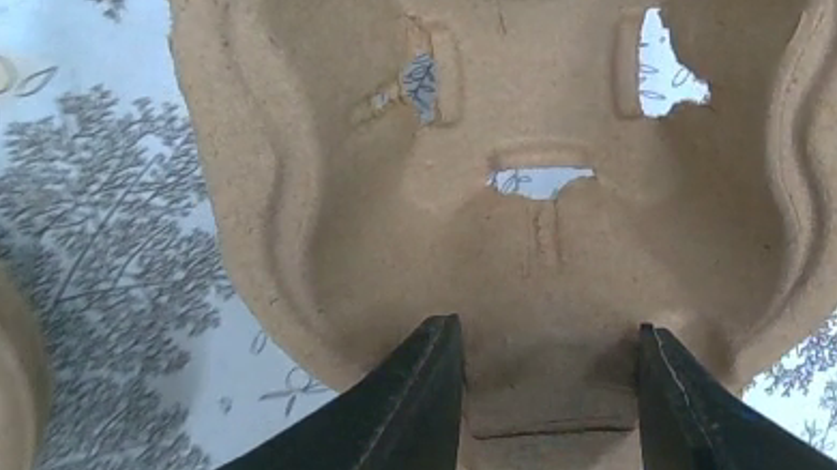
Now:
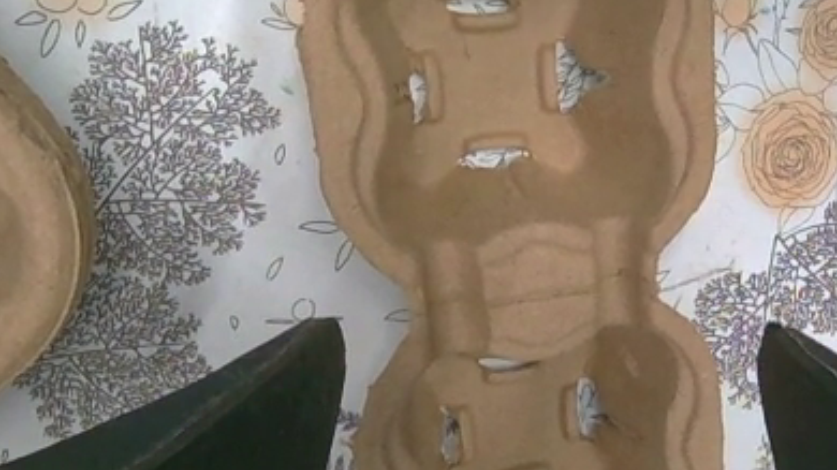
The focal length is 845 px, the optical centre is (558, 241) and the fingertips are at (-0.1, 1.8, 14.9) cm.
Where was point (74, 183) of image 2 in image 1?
[8, 319]
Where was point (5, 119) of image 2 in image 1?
out of view
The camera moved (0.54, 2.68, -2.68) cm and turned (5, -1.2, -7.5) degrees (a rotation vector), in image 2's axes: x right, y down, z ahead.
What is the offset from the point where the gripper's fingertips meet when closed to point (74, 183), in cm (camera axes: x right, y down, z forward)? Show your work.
In image 1: (8, 319)
Lens distortion: small
With the camera's turn undone = (8, 319) rotated by (-5, 1.2, 7.5) degrees = (18, 321)
Disparity in y = 321 - 183 = 138 px
Pixels from centre = 321 - 241 = 80 px
Depth = (focal length × move down - pixels from centre × move ahead) / disparity = (845 × 2.68 - 80 × (-2.68)) / 138 = (2264.6 - (-214.4)) / 138 = 2479 / 138 = 18.0 cm
Right of the camera ≈ -10.5 cm
Down from the camera ≈ -1.2 cm
Offset = (right, down, depth) - fingertips = (-10.5, -1.2, 18.0) - (-0.1, 1.8, 14.9) = (-10.4, -3.0, 3.1) cm
Between the fingers? no
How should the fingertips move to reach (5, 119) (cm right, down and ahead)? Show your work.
In image 1: out of view, so can't triangulate
Depth by eye ≈ 16.1 cm
Right of the camera ≈ -10.7 cm
Down from the camera ≈ -2.4 cm
Offset = (right, down, depth) - fingertips = (-10.7, -2.4, 16.1) - (-0.1, 1.8, 14.9) = (-10.6, -4.2, 1.2) cm
Between the fingers? no
